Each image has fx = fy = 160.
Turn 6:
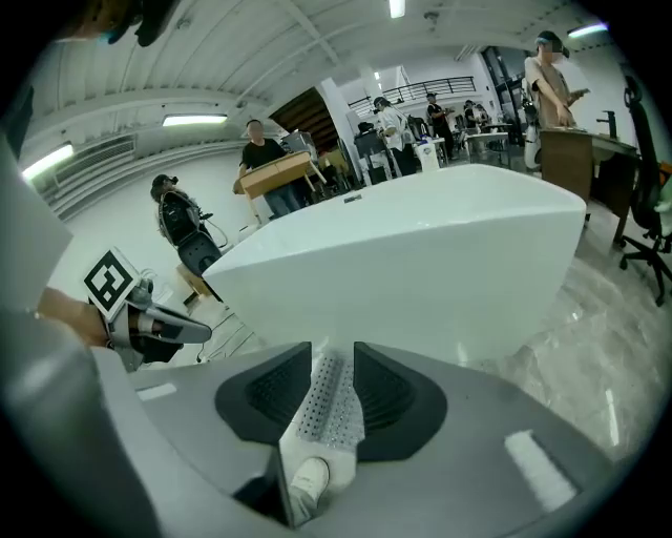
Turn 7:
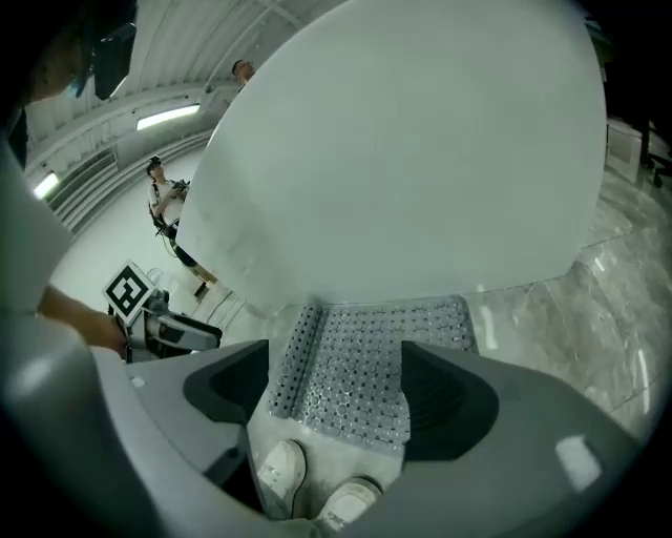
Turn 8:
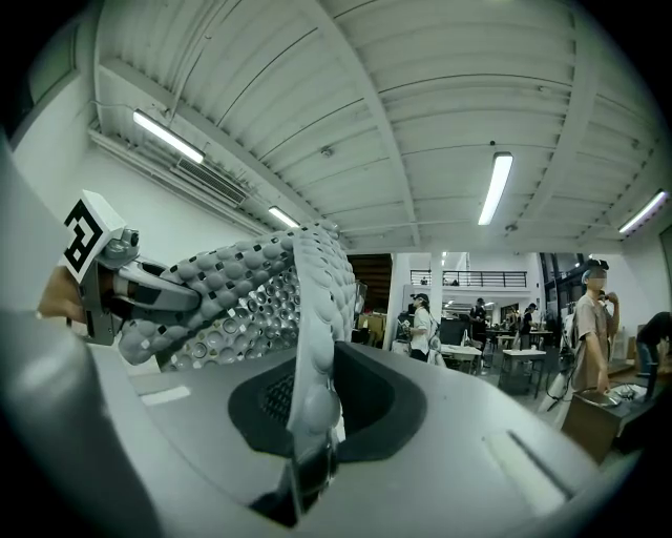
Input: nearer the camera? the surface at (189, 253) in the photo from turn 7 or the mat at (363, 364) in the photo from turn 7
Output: the mat at (363, 364) in the photo from turn 7
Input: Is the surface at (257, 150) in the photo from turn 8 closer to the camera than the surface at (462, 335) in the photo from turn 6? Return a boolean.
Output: false
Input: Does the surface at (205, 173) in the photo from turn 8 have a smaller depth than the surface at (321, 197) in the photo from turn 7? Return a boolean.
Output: false
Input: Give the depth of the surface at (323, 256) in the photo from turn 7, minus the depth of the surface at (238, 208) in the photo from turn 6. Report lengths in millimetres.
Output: -2845 millimetres
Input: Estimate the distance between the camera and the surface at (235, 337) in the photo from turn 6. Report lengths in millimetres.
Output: 1038 millimetres
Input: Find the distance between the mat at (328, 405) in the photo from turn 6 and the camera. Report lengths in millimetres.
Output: 492 millimetres
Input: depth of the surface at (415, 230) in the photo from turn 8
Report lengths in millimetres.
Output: 2460 millimetres
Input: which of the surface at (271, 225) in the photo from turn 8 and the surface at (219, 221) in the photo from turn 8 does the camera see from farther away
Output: the surface at (271, 225) in the photo from turn 8
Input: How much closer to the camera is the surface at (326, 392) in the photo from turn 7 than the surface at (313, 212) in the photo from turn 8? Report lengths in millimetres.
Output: 2330 millimetres
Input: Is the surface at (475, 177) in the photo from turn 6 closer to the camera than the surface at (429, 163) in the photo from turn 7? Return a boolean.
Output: false
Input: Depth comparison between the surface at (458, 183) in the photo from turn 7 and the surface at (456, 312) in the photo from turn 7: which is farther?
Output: the surface at (456, 312) in the photo from turn 7
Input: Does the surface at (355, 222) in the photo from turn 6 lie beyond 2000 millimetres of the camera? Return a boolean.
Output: false
